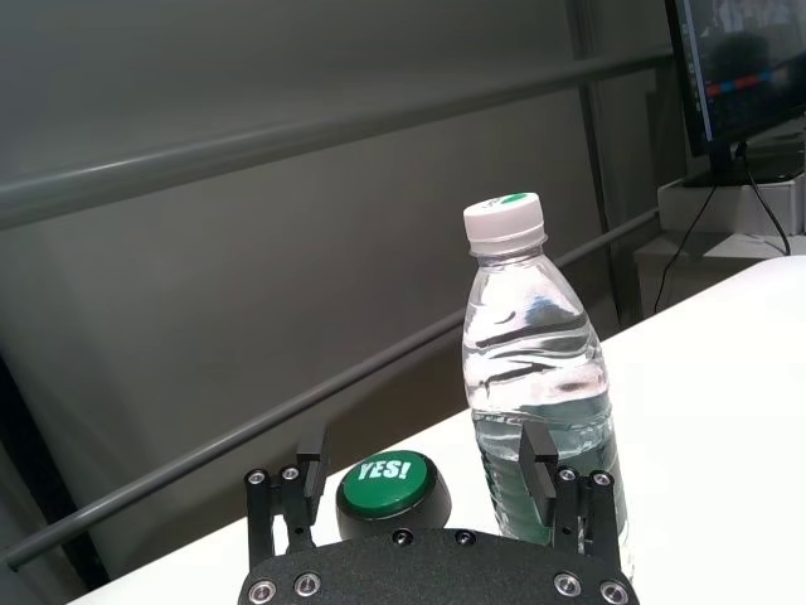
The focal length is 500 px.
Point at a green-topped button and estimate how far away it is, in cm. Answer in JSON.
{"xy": [387, 484], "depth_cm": 34.8}
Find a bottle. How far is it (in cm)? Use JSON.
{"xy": [533, 364], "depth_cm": 21.1}
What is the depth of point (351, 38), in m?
0.833
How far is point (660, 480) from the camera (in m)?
0.339
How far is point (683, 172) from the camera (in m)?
1.363
